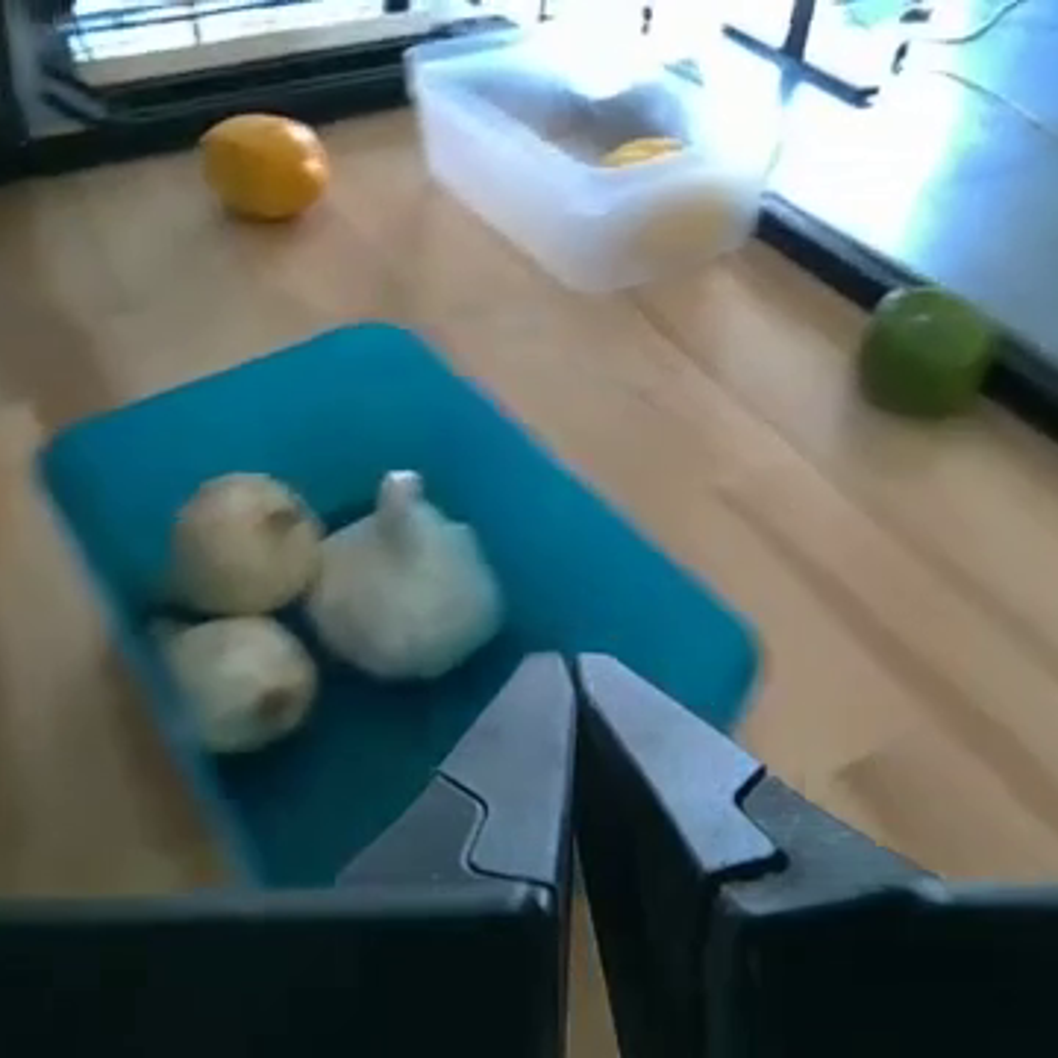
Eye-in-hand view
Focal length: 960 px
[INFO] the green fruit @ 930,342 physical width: 1.9 in
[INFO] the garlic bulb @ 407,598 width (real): 2.1 in
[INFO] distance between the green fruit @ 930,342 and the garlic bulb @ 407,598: 9.5 in
